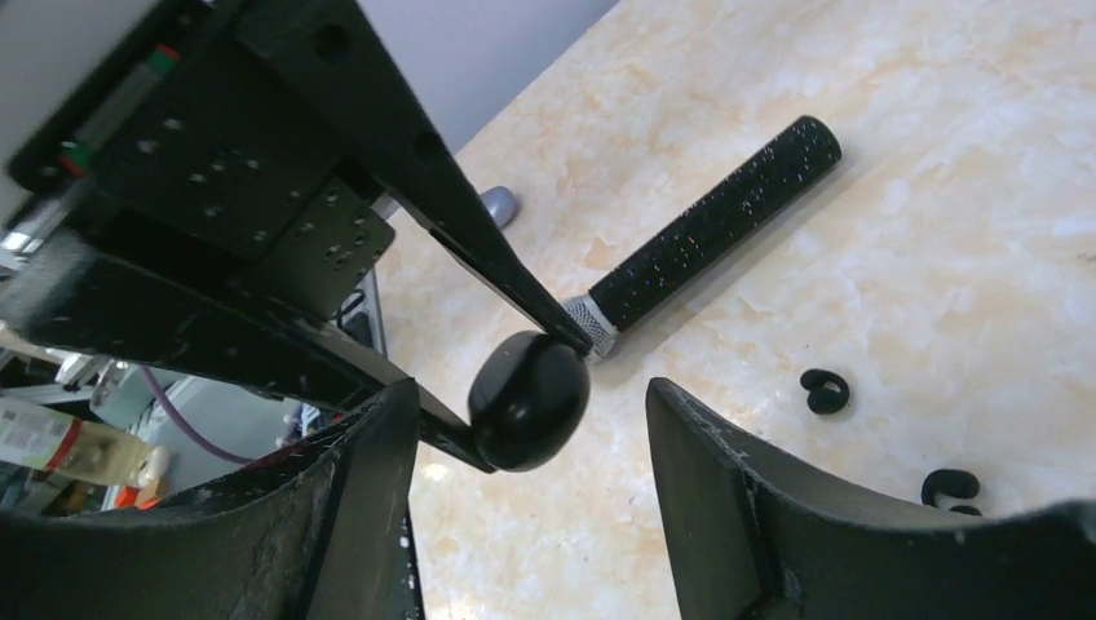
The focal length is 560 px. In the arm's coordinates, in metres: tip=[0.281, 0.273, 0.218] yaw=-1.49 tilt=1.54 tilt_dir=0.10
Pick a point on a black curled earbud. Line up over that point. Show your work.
Black curled earbud: at (827, 399)
Where the gripper would land: (533, 390)
Offset right in the picture ≈ 0.055 m
Offset up in the picture ≈ 0.070 m
Picture right, in the arm's axes = (cos(yaw), sin(yaw)) = (cos(-1.49), sin(-1.49)) = (0.081, -0.997)
Picture up, in the arm's axes = (-sin(yaw), cos(yaw)) = (0.997, 0.081)
Move = offset right * picture right + offset up * picture up = 0.055 * (0.081, -0.997) + 0.070 * (0.997, 0.081) = (0.074, -0.049) m
Goal = tip + move = (0.281, 0.273) + (0.074, -0.049) = (0.355, 0.224) m
Length of the move = sqrt(0.074^2 + (-0.049)^2) = 0.089 m
Already lined up (within 0.02 m)? 0.089 >= 0.02, so no
